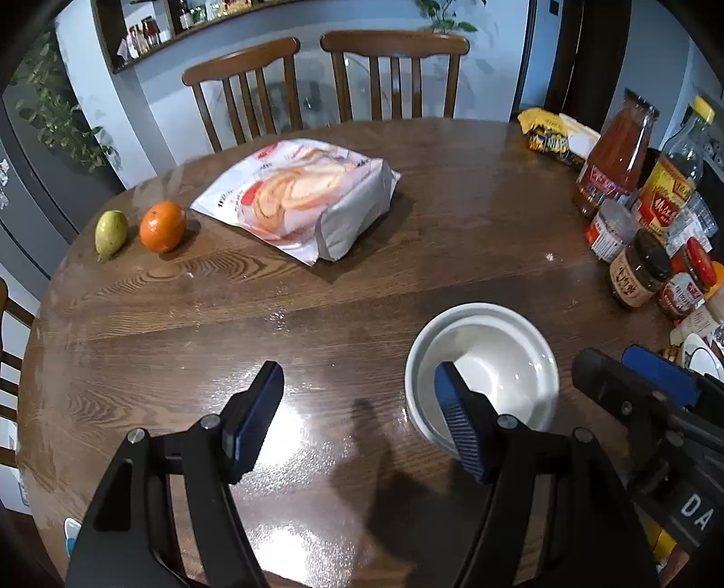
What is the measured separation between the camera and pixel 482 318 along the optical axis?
14.5 centimetres

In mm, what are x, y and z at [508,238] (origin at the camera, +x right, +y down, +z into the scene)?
(144, -57, 245)

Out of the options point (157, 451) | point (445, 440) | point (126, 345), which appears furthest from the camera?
point (126, 345)

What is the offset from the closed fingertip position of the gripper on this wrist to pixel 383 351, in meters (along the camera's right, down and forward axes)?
(0.015, 0.005, 0.066)

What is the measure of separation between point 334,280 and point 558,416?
21.4 cm

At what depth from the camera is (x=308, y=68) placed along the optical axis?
83.6 cm

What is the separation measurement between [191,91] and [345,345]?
51.44 inches

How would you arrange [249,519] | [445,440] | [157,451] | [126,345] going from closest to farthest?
[157,451]
[445,440]
[249,519]
[126,345]

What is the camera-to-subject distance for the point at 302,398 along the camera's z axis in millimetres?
181

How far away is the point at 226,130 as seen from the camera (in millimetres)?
947

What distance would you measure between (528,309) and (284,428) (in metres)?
0.212

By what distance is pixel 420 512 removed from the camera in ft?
0.446

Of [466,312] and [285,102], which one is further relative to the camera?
[285,102]

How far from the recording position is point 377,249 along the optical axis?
24.4cm

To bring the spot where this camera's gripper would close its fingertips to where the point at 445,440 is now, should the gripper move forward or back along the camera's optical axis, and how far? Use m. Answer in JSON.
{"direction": "back", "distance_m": 0.019}

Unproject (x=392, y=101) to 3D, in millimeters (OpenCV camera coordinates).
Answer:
(92, -619, 721)

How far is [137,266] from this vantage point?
25.8cm

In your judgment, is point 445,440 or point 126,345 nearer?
point 445,440

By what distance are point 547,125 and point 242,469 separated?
499 mm

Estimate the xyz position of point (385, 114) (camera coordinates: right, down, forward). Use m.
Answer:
(0.074, -0.627, 0.808)

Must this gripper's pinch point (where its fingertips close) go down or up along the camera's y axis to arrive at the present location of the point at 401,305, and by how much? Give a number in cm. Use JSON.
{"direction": "up", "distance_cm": 2.7}

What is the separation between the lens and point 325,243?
20.6 cm

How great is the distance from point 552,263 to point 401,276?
6.16 inches

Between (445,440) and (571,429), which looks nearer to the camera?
(445,440)

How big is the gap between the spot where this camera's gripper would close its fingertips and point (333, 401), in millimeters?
65

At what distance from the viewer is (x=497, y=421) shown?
0.074m
